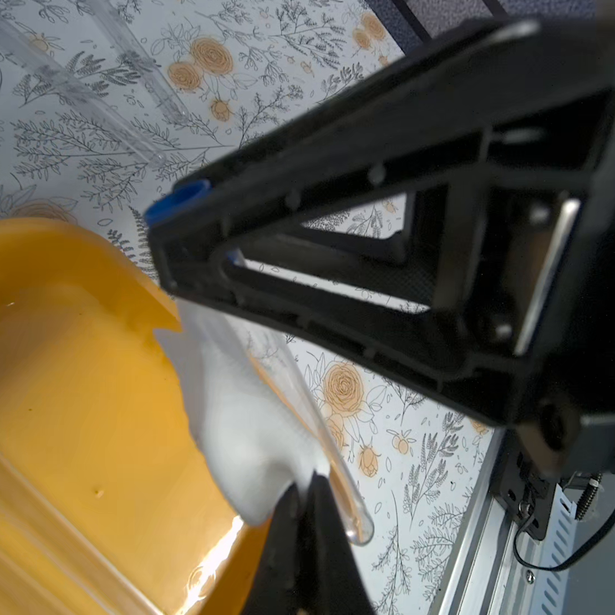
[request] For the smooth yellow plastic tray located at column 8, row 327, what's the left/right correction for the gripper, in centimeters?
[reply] left by 16.4
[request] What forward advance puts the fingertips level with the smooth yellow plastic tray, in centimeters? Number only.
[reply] 11.5
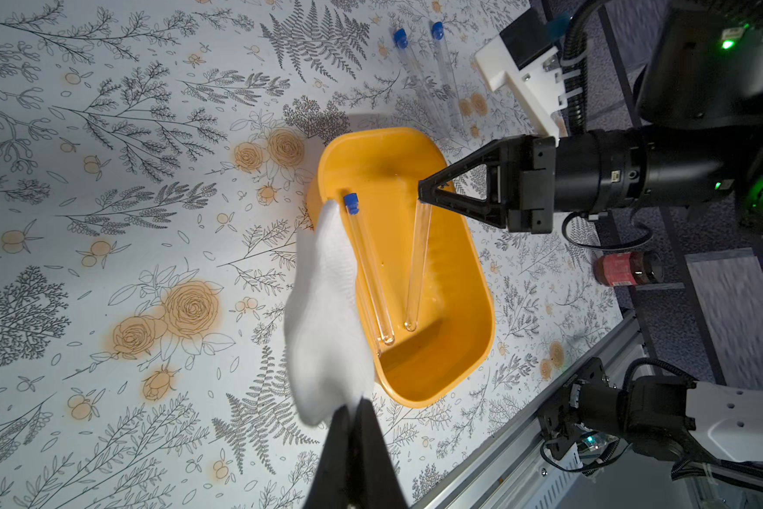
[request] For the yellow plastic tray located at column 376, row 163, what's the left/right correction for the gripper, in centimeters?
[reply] right by 3.2
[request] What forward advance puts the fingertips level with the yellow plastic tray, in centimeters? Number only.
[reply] 28.8
